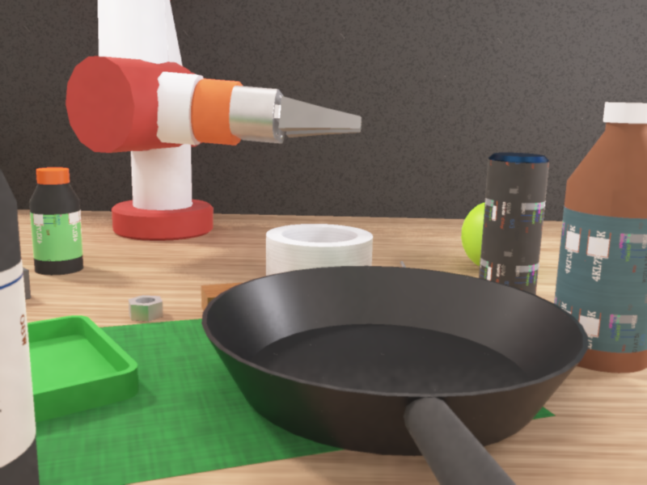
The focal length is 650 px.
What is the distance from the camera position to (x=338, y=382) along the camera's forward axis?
1.350ft

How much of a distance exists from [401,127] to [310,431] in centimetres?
70.1

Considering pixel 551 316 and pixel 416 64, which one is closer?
pixel 551 316

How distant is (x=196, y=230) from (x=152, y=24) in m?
0.25

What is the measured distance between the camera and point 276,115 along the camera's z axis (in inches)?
26.09

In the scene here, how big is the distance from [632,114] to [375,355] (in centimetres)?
23.6

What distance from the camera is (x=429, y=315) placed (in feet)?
1.69

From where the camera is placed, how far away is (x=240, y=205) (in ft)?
3.28

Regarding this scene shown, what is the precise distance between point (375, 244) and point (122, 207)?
33.0cm

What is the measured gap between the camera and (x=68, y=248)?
651 millimetres

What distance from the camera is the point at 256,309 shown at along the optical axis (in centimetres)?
47.6

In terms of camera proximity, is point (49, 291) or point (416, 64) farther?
point (416, 64)

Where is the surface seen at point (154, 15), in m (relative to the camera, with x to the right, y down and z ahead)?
(-0.193, -0.260, 0.744)

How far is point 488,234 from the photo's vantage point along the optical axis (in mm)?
592

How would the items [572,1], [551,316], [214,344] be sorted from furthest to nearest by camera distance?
[572,1]
[551,316]
[214,344]

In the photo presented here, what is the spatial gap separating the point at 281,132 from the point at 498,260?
28.6 cm

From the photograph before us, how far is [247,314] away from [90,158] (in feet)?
2.04

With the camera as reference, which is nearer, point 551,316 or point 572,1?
point 551,316

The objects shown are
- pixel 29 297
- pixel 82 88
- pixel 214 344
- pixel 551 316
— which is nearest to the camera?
pixel 214 344

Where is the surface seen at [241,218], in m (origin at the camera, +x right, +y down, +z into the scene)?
(-0.123, -0.036, 0.970)

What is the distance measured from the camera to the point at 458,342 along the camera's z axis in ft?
1.59

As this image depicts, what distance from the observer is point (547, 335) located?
0.43 metres

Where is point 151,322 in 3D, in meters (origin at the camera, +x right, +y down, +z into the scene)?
(-0.139, 0.064, 0.525)
